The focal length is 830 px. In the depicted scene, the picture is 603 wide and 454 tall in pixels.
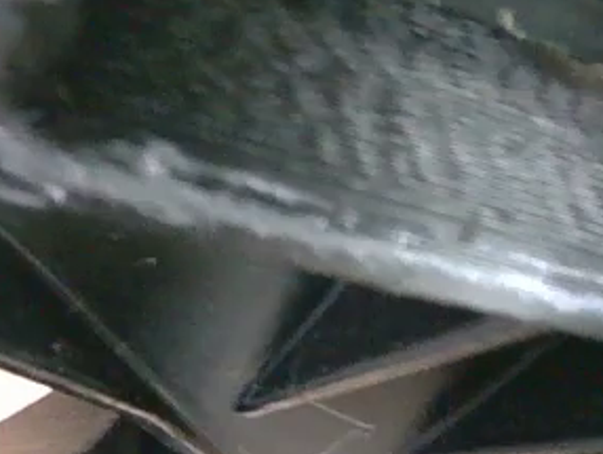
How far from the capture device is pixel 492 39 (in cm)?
4.6

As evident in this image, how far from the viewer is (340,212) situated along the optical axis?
33 mm

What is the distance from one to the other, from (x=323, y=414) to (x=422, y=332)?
28 millimetres

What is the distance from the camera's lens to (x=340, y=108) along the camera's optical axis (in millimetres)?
36

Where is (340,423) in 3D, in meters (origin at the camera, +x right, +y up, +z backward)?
(0.004, -0.019, -0.083)

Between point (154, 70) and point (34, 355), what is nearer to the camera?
point (154, 70)

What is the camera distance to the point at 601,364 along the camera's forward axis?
58 millimetres

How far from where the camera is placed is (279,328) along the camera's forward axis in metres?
0.072

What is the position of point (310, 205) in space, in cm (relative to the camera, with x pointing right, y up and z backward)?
(0.0, 0.1, -3.2)

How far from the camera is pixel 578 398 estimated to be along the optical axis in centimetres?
6.0

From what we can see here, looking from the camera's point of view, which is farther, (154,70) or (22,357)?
(22,357)

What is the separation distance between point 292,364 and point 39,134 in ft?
0.157

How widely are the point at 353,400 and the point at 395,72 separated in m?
0.045

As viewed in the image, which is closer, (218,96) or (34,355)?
(218,96)

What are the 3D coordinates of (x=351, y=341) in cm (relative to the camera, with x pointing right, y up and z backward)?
(0.4, -0.9, -6.5)

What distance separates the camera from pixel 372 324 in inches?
2.46

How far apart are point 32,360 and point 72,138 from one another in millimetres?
35

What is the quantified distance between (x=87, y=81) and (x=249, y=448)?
64mm

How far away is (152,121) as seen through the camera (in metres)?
0.031

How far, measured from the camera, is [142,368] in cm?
7.3
